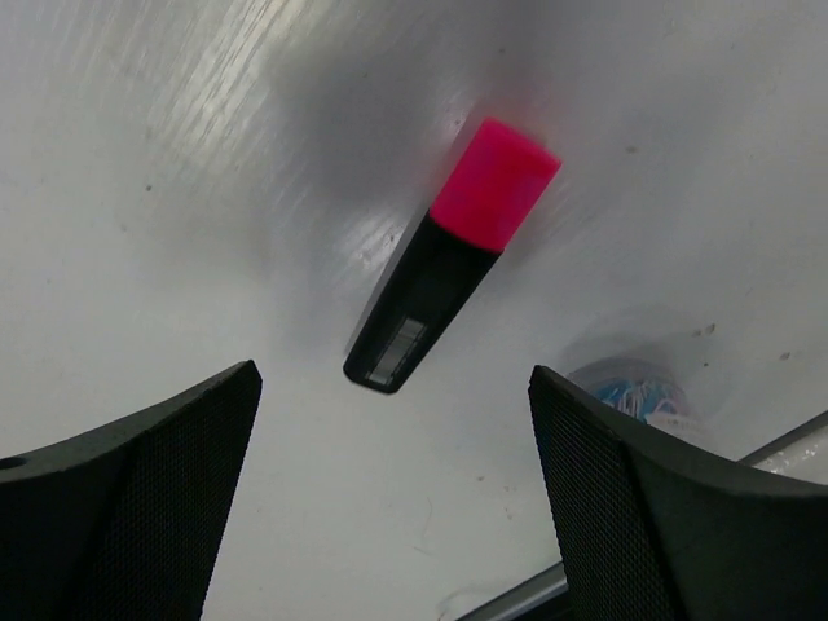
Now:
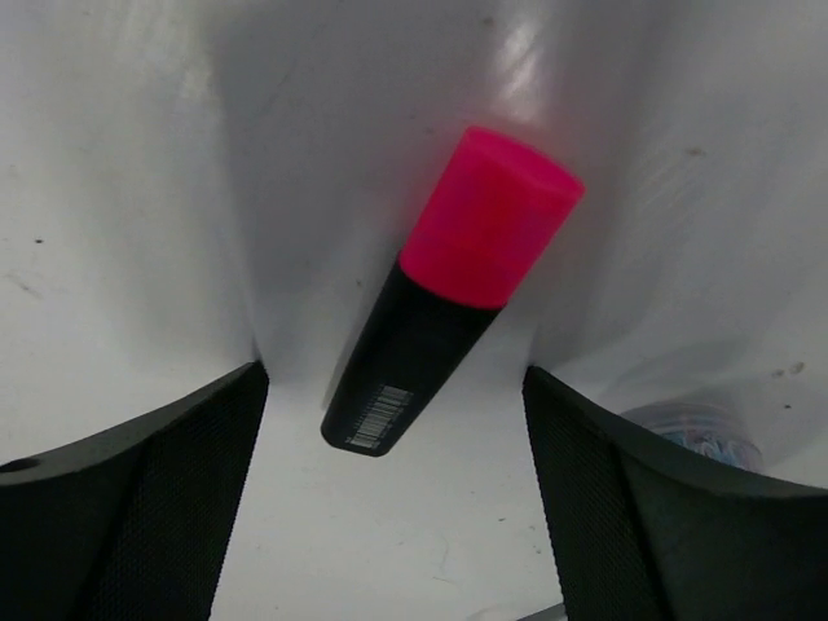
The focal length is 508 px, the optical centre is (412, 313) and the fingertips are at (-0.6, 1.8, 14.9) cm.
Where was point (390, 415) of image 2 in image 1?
[405, 349]
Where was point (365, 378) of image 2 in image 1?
[391, 312]
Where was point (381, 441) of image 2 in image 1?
[394, 377]
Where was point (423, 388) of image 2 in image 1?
[436, 323]
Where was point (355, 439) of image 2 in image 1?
[373, 374]
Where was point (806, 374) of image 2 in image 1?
[717, 334]
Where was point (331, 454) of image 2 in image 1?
[350, 391]
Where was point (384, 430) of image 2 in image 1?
[399, 365]
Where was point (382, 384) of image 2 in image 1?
[404, 317]
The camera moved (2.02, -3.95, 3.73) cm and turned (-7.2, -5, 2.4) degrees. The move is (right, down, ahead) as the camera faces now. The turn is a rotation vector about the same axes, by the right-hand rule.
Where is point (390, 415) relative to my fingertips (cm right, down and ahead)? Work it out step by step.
Same point in image 1: (405, 349)
Lens distortion: small
Without the rotation = (405, 349) rotated by (7.2, 5, -2.4) degrees = (450, 284)
Parallax in y = 284 - 415 = -131 px
Pixels from centre = 284 - 313 = -29 px
Depth = (focal length × move down - pixels from centre × move ahead) / parallax = (508 × (-3.95) - (-29) × 3.73) / (-131) = (-2006.6 - (-108.17)) / (-131) = -1898.43 / (-131) = 14.5 cm
Right of the camera = (x - centre x) × depth / focal length = (390 - 412) × 14.5 / 508 = -0.6 cm
Down from the camera = (y - centre y) × depth / focal length = (415 - 313) × 14.5 / 508 = 2.9 cm
Offset = (right, down, depth) - fingertips = (-0.6, 2.9, 14.5) - (-0.6, 1.8, 14.9) = (0.0, 1.1, -0.4) cm
Between the fingers? yes
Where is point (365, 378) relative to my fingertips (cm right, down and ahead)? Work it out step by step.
Same point in image 1: (391, 312)
Lens distortion: small
Without the rotation = (391, 312) rotated by (7.2, 5, -2.4) degrees = (434, 248)
Parallax in y = 248 - 378 = -130 px
Pixels from centre = 248 - 313 = -65 px
Depth = (focal length × move down - pixels from centre × move ahead) / parallax = (508 × (-3.95) - (-65) × 3.73) / (-130) = (-2006.6 - (-242.45)) / (-130) = -1764.15 / (-130) = 13.6 cm
Right of the camera = (x - centre x) × depth / focal length = (365 - 412) × 13.6 / 508 = -1.3 cm
Down from the camera = (y - centre y) × depth / focal length = (378 - 313) × 13.6 / 508 = 1.7 cm
Offset = (right, down, depth) - fingertips = (-1.3, 1.7, 13.6) - (-0.6, 1.8, 14.9) = (-0.7, -0.1, -1.3) cm
Between the fingers? maybe
